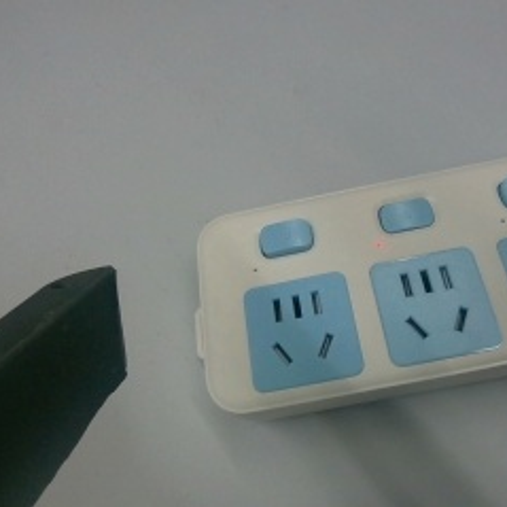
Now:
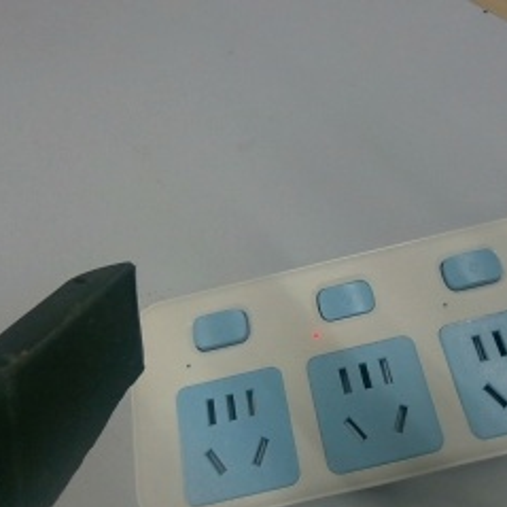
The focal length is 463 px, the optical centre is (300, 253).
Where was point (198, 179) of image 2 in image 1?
[253, 119]
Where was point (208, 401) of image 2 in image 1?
[275, 301]
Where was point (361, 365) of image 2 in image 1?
[422, 272]
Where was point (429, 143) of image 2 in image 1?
[479, 91]
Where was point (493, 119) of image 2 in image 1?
out of view
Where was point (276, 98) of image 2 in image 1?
[329, 48]
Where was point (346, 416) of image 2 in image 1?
[408, 316]
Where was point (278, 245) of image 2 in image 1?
[332, 179]
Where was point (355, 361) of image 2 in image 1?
[416, 268]
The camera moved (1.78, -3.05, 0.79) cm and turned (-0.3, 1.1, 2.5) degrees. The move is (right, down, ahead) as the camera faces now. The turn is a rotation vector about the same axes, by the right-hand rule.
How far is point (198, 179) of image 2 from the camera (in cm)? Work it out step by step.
In image 1: (253, 119)
Lens distortion: small
With the camera's turn undone = (253, 119) rotated by (0.3, -1.1, -2.5) degrees = (238, 118)
Parallax in y = 118 − 179 = -61 px
Pixels from centre = 118 − 253 = -135 px
Depth = (focal length × move down − pixels from centre × move ahead) / parallax = (463 × (-3.05) − (-135) × 0.79) / (-61) = (-1412.15 − (-106.65)) / (-61) = -1305.5 / (-61) = 21.4 cm
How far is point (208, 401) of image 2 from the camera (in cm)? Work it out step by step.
In image 1: (275, 301)
Lens distortion: small
With the camera's turn undone = (275, 301) rotated by (0.3, -1.1, -2.5) degrees = (268, 300)
Parallax in y = 300 − 401 = -101 px
Pixels from centre = 300 − 253 = 47 px
Depth = (focal length × move down − pixels from centre × move ahead) / parallax = (463 × (-3.05) − 47 × 0.79) / (-101) = (-1412.15 − 37.13) / (-101) = -1449.28 / (-101) = 14.3 cm
